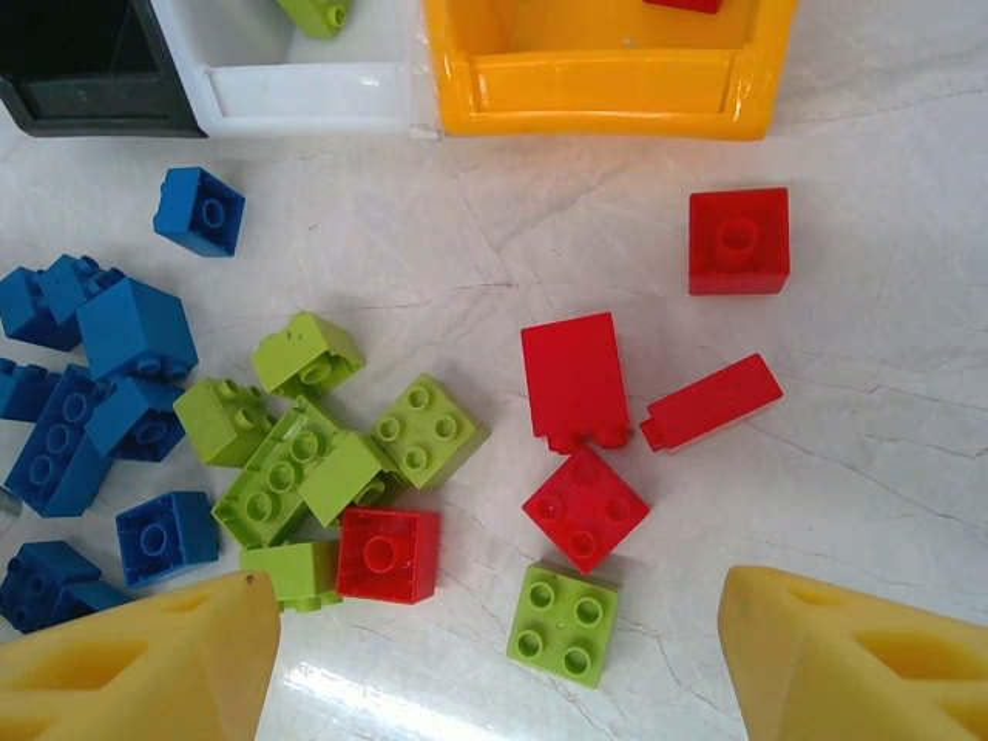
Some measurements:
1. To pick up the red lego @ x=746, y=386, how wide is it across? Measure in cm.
About 1.5 cm.
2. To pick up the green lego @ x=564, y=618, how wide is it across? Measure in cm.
About 3.2 cm.
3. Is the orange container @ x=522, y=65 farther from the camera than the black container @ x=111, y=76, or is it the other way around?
The black container is further away.
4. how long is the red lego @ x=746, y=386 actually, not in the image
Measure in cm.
4.3 cm or so.
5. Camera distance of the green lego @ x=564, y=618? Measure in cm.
Approximately 20.1 cm.
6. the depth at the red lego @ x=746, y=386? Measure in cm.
Estimated at 18.7 cm.
